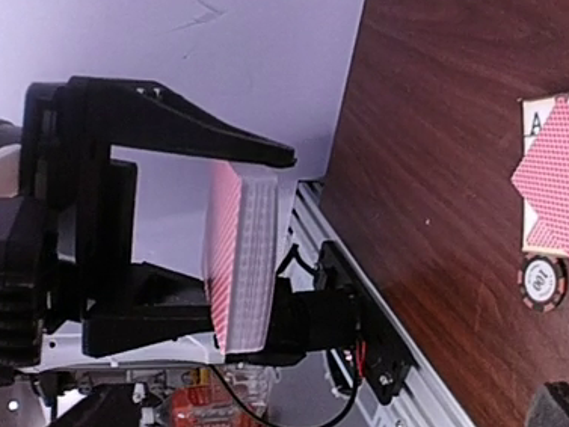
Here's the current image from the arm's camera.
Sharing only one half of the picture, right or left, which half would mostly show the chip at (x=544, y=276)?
Right
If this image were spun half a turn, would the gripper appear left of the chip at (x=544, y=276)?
No
